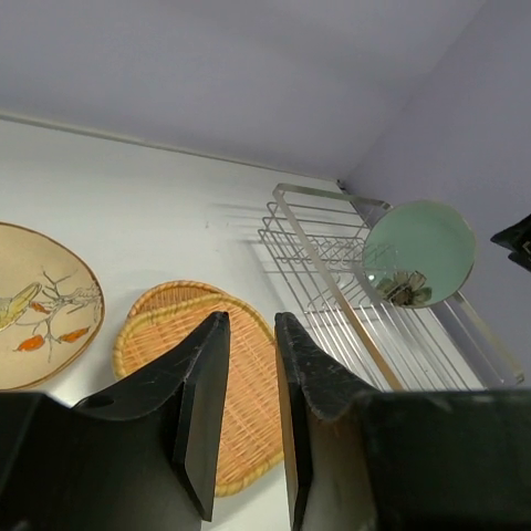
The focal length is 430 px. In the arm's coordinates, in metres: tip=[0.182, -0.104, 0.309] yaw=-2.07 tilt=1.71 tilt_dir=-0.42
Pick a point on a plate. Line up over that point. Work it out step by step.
Plate: at (7, 306)
Going straight down, the gripper lands: below the image
Offset right in the image: about -0.123 m
Offset up in the image: about 0.190 m
Image right, in the arm's axes = (cos(yaw), sin(yaw)) = (cos(-2.07), sin(-2.07)) = (-0.479, -0.878)
Image up, in the arm's axes = (-sin(yaw), cos(yaw)) = (0.878, -0.479)
Move = offset right * image right + offset up * image up = -0.123 * (-0.479, -0.878) + 0.190 * (0.878, -0.479) = (0.226, 0.017) m
Target = tip + move = (0.182, -0.104) + (0.226, 0.017) = (0.408, -0.087) m
Distance to move = sqrt(0.226^2 + 0.017^2) = 0.227 m
Lined up before the move (within 0.02 m)? 0.227 >= 0.02, so no
